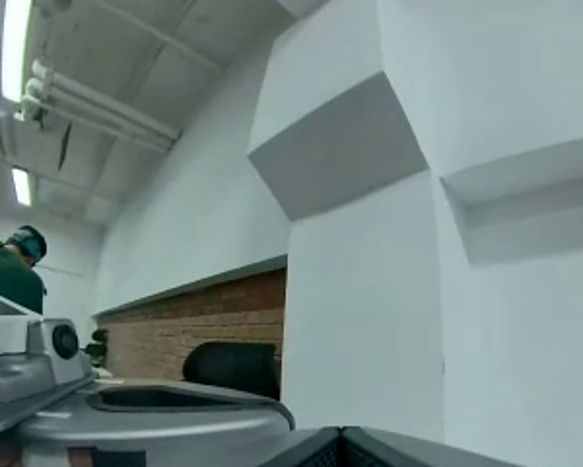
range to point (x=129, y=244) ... 2786 millimetres.
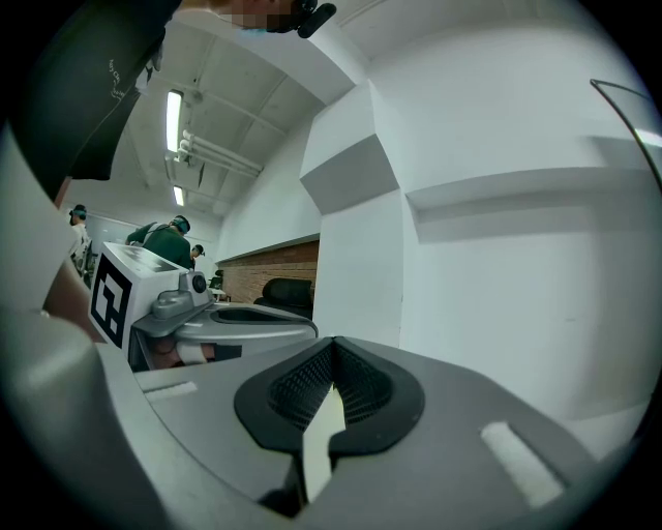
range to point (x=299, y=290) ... 902 millimetres.
